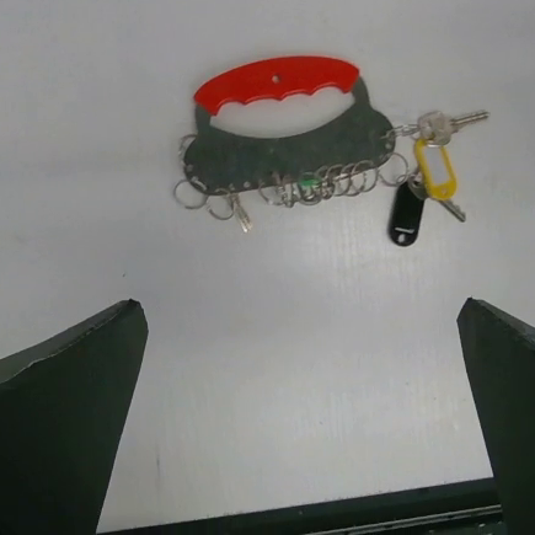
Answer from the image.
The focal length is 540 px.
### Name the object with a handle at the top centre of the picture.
a key holder

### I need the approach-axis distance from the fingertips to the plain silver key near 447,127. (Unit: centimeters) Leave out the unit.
23.8

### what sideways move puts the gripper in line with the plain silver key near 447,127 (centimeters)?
right by 10.1

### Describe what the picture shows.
A dark key holder with a red grip, metal rings, and a few keys and tags lies on a pale surface, with two dark gripper fingers at the left and right edges.

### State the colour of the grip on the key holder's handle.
red

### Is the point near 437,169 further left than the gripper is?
no

